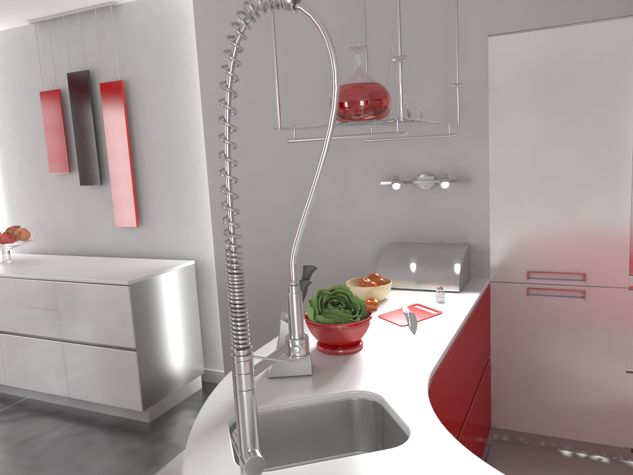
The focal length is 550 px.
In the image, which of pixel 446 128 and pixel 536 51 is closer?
pixel 536 51

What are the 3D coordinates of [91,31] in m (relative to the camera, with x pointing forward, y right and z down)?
(3.81, -1.57, -1.43)

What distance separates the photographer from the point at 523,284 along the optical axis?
2654 mm

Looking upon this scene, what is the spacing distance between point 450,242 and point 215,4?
188 centimetres

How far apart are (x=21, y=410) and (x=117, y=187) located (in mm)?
1587

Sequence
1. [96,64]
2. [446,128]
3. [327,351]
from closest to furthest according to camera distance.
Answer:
[327,351] → [446,128] → [96,64]

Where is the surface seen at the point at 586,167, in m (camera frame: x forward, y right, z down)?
(2.46, 1.21, -0.31)

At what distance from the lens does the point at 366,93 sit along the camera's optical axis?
1.79m

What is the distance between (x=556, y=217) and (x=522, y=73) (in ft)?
2.23

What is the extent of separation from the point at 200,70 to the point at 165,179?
2.78 ft

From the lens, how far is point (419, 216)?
9.24 feet

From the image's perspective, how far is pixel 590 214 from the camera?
8.14 ft

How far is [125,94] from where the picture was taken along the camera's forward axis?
3775 mm

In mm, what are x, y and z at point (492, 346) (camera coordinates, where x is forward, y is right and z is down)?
(2765, 887, 547)

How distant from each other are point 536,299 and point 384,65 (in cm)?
137

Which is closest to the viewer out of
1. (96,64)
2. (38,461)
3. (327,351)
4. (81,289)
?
(327,351)

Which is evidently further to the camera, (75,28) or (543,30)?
(75,28)

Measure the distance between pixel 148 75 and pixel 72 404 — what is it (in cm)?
222

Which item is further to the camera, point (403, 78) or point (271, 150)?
point (271, 150)

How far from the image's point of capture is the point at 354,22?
2.80 meters

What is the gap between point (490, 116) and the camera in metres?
2.60

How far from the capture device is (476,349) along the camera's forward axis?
2.36 m

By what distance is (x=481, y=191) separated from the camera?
2.67 m
